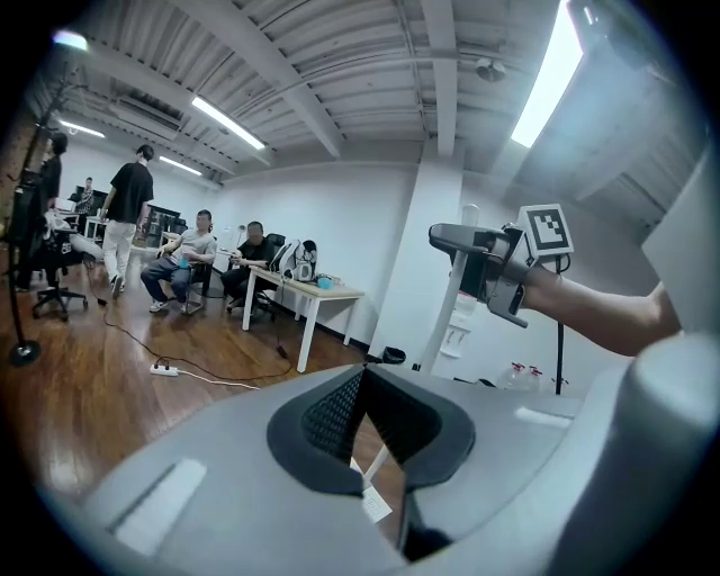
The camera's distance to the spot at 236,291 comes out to 1.77 metres.
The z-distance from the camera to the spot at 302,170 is 2.69 metres.
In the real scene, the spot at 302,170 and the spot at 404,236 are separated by 2.34 metres, point to point.
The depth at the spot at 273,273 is 1.54 metres.
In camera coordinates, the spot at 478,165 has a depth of 1.66 metres.
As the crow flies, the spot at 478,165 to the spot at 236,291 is 3.39 metres.
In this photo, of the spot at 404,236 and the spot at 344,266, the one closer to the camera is the spot at 404,236.
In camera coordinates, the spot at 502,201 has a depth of 1.58 metres.
